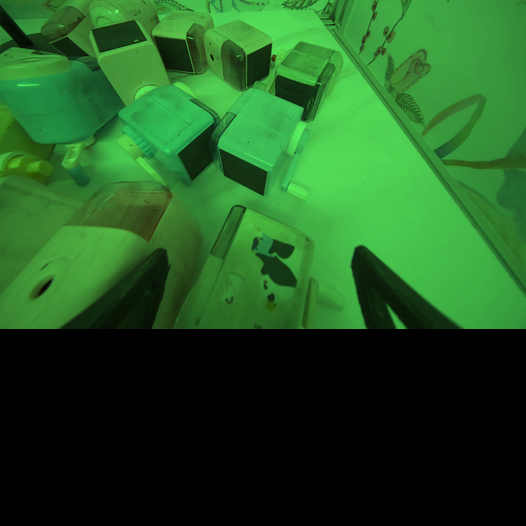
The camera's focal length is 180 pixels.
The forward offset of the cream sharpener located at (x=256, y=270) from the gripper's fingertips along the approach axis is 0.6 cm.
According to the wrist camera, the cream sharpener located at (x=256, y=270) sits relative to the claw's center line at 1.6 cm down.
